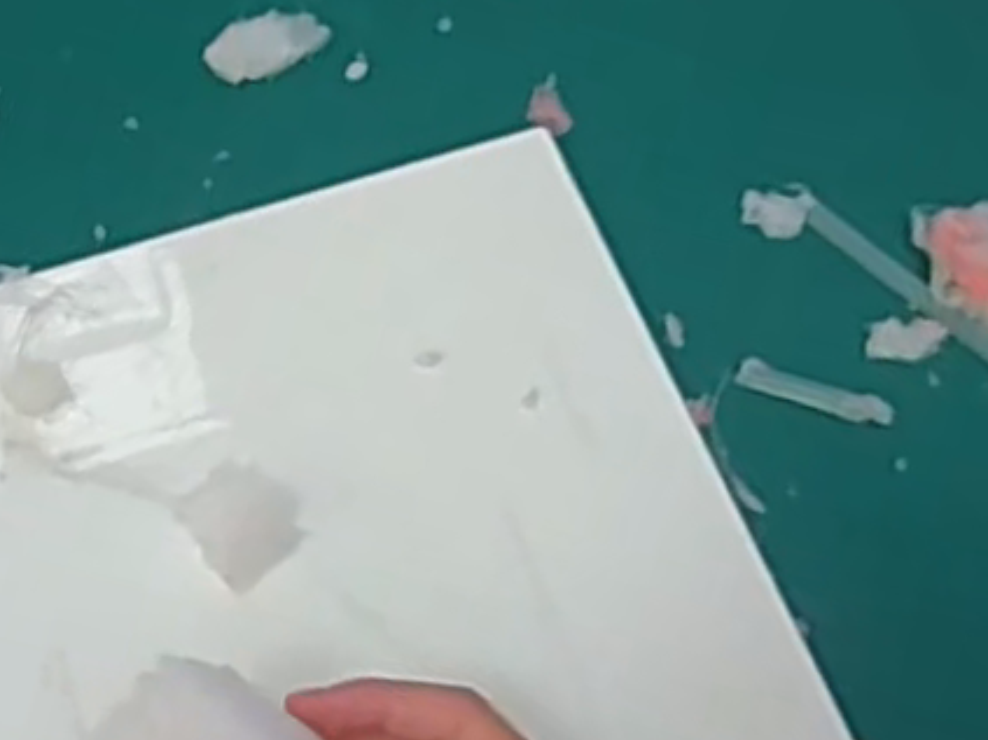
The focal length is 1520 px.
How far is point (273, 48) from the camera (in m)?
0.568
